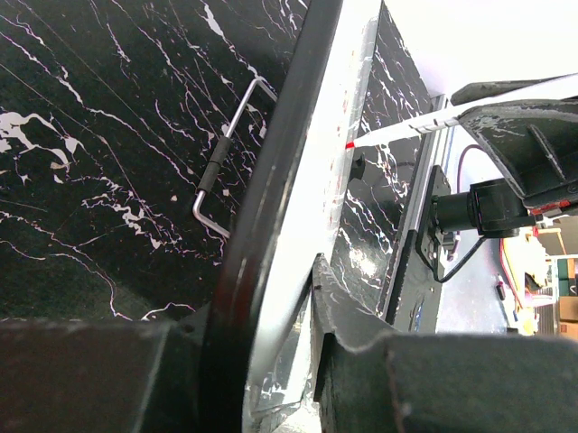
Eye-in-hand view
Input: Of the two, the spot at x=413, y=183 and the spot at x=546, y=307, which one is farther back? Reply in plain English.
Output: Looking at the spot at x=413, y=183 and the spot at x=546, y=307, the one further back is the spot at x=546, y=307.
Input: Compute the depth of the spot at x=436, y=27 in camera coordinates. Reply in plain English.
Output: The distance from the camera to the spot at x=436, y=27 is 26.0 in.
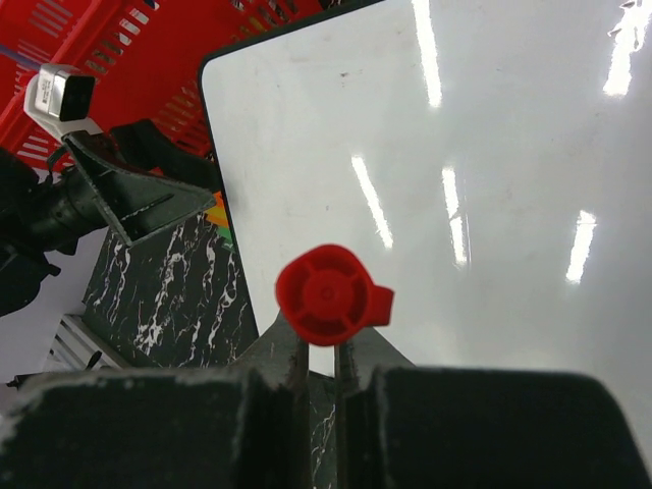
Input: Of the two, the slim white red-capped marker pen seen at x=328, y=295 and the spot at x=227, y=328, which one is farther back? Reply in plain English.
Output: Looking at the slim white red-capped marker pen seen at x=328, y=295 and the spot at x=227, y=328, the one further back is the spot at x=227, y=328.
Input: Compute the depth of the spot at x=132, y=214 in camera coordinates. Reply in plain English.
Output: The distance from the camera to the spot at x=132, y=214 is 13.2 in.
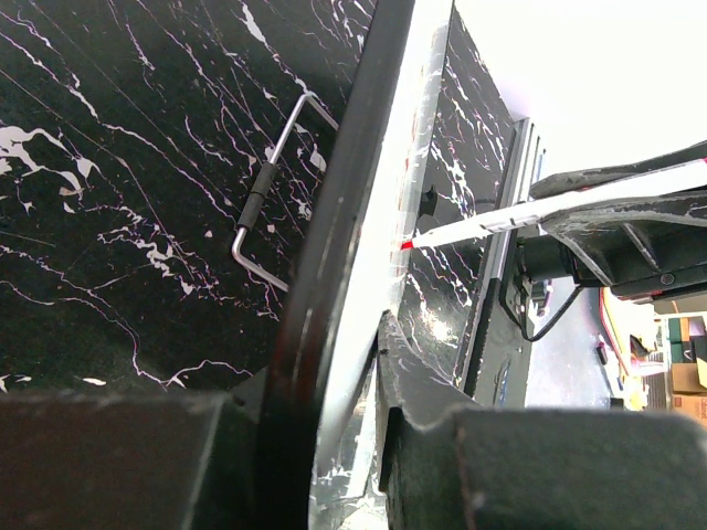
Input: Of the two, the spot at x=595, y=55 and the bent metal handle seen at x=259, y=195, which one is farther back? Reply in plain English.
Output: Looking at the spot at x=595, y=55 and the bent metal handle seen at x=259, y=195, the one further back is the spot at x=595, y=55.
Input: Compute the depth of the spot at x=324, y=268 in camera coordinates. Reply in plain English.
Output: The distance from the camera to the spot at x=324, y=268 is 2.9 in.
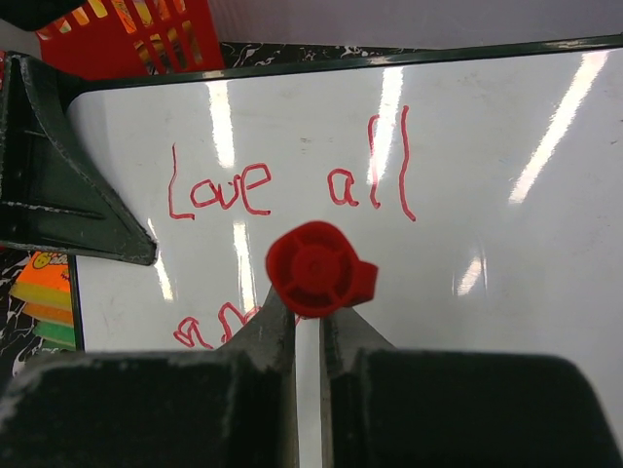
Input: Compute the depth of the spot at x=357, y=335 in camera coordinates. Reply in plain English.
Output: The distance from the camera to the spot at x=357, y=335 is 3.3 in.
